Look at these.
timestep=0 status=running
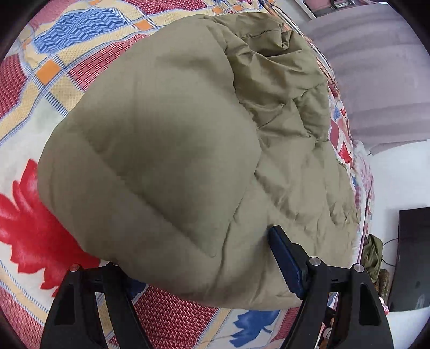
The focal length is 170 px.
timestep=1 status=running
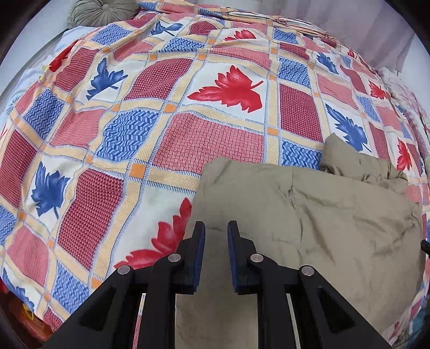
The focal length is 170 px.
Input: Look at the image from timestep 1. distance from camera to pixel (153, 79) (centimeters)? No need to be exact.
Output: 27 cm
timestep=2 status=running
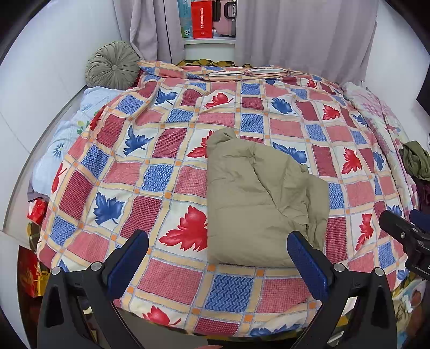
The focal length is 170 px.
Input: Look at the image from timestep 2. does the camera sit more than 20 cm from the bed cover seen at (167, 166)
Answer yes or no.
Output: Yes
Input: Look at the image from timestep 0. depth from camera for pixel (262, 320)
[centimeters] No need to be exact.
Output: 19 cm
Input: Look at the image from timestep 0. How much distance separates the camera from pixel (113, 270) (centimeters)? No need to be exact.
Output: 6 cm
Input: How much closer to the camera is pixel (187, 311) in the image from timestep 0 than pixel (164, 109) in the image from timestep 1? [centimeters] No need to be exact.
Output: 11 cm
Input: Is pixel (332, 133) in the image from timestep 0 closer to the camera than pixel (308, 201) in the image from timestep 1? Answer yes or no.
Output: No
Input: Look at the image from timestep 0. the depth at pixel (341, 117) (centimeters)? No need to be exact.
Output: 59 cm
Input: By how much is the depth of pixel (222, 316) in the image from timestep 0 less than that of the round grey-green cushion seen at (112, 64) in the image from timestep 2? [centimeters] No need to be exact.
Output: 48 cm
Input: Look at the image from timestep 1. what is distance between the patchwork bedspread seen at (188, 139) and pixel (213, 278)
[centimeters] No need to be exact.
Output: 18 cm
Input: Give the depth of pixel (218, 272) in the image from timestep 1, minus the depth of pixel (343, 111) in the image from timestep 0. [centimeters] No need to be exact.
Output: -49 cm
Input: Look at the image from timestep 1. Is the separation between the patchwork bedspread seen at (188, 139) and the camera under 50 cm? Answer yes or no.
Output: Yes
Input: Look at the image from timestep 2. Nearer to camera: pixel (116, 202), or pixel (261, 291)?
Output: Pixel (261, 291)
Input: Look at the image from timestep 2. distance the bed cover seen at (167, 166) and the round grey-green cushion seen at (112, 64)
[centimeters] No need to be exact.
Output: 79 cm
